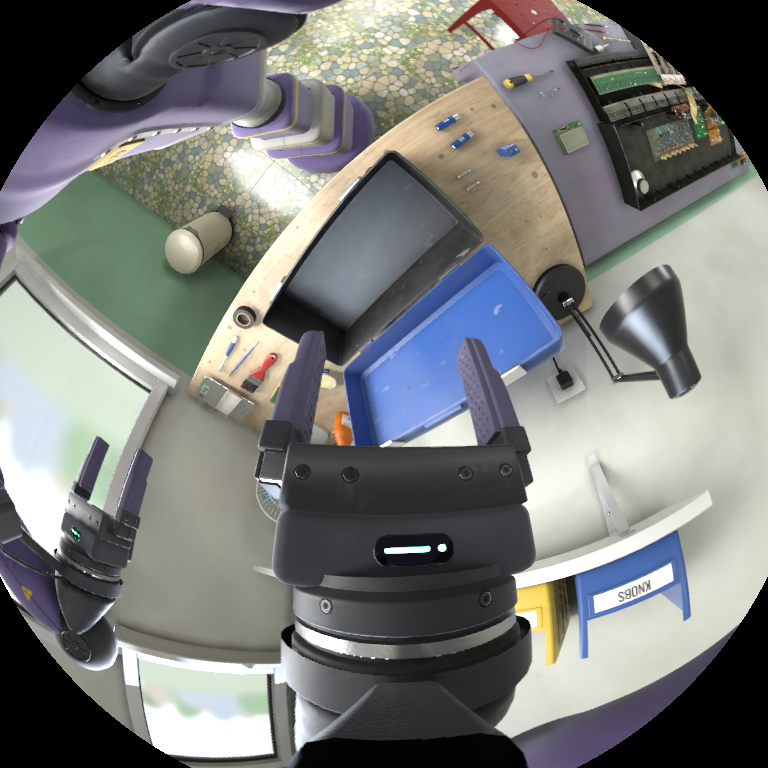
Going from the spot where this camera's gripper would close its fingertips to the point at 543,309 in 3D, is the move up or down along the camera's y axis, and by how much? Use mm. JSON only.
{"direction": "up", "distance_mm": 76}

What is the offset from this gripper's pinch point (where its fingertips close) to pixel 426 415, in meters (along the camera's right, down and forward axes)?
(0.068, 0.074, 0.311)

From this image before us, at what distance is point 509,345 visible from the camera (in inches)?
13.83

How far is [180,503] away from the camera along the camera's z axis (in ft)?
2.155

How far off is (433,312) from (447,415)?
0.706 ft

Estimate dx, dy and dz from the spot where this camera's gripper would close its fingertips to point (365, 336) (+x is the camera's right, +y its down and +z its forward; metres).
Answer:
(-0.044, -0.080, 0.408)

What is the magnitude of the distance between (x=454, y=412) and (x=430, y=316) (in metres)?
0.213

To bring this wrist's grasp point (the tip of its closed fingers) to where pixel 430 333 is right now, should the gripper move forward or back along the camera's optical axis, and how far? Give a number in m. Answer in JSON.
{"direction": "forward", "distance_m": 0.345}

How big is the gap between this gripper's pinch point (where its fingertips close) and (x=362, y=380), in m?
0.468

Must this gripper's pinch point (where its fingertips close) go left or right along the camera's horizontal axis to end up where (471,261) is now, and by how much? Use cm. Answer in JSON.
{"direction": "right", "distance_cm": 14.0}

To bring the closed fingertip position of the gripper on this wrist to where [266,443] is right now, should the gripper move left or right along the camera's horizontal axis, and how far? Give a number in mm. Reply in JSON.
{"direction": "left", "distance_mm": 43}

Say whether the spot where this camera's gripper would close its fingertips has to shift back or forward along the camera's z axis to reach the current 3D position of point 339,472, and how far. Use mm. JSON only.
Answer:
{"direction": "back", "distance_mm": 64}

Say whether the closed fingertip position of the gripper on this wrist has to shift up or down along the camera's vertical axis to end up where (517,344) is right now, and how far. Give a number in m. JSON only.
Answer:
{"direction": "up", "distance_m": 0.038}

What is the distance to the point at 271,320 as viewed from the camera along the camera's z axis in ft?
1.621

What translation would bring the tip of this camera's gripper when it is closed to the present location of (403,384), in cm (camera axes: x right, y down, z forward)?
(3.3, 2.0, 36.9)

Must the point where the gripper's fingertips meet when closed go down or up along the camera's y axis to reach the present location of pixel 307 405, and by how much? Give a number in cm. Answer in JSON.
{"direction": "down", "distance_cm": 2.7}

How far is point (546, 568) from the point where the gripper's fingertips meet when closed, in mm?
330

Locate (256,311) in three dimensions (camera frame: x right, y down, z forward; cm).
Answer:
(-32.6, -18.5, 58.9)

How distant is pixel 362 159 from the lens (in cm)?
34.2

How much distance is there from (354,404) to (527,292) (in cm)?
39.3
